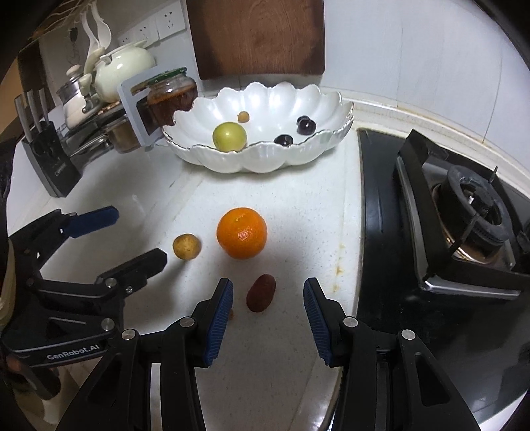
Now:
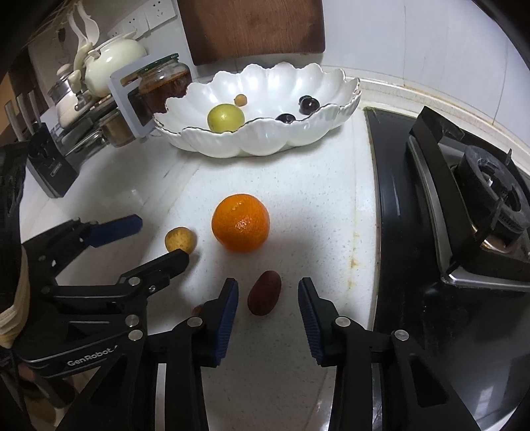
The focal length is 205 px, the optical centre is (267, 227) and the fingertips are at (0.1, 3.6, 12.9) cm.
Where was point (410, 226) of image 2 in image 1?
[392, 239]
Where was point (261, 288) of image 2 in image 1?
[259, 289]
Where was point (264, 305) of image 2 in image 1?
[260, 303]
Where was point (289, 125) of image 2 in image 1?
[287, 148]
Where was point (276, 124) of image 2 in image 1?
[276, 147]
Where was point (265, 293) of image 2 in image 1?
[261, 293]
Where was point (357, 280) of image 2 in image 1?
[341, 284]
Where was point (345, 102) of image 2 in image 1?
[338, 126]
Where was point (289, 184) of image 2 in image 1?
[285, 200]
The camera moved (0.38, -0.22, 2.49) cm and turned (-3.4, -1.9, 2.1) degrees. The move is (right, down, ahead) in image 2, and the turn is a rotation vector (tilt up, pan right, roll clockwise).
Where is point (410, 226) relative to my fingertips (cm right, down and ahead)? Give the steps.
Same point in image 1: (392, 239)
Lens distortion: too large to triangulate
Depth ≈ 14.9 cm
Right of the camera ≈ 12.6 cm
Down from the camera ≈ -0.1 cm
Offset = (right, down, depth) − fingertips = (12.6, -0.1, 14.9) − (0.1, 3.6, 12.9) = (12.5, -3.7, 2.0) cm
Is that point where the fingertips would close? no
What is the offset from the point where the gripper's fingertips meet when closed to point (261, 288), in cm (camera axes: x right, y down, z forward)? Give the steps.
Same point in image 1: (259, 289)
Lens distortion: small
Without the rotation = (259, 289) rotated by (3.4, 1.9, -2.1) degrees = (268, 276)
Disparity in y = 276 − 288 = -12 px
Pixels from centre = 276 − 227 = 49 px
Depth = (focal length × move down − pixels from centre × move ahead) ÷ disparity = (205 × (-0.22) − 49 × 2.49) ÷ (-12) = (-45.1 − 122.01) ÷ (-12) = -167.11 ÷ (-12) = 13.9 cm
Right of the camera = (x − centre x) × depth ÷ focal length = (261 − 267) × 13.9 ÷ 205 = -0.4 cm
Down from the camera = (y − centre y) × depth ÷ focal length = (288 − 227) × 13.9 ÷ 205 = 4.1 cm
Offset = (right, down, depth) − fingertips = (-0.4, 4.1, 13.9) − (0.1, 3.6, 12.9) = (-0.5, 0.5, 1.0) cm
Is that point where the fingertips would close? maybe
